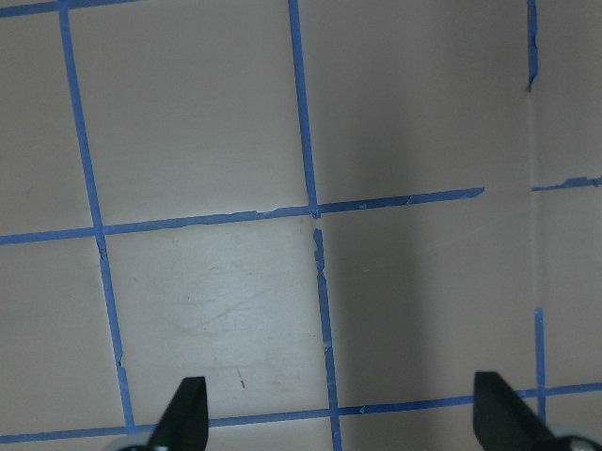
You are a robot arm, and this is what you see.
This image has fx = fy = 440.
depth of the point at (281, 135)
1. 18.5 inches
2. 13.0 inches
1. 18.5 inches

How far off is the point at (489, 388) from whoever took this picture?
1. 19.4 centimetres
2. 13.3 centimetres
2. 13.3 centimetres

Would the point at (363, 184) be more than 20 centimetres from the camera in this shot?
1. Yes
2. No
1. Yes

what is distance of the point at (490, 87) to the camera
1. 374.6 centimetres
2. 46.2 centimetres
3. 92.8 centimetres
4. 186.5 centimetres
2. 46.2 centimetres

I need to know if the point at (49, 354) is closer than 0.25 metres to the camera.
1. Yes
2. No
2. No

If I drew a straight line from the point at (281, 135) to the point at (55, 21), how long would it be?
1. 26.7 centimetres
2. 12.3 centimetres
1. 26.7 centimetres

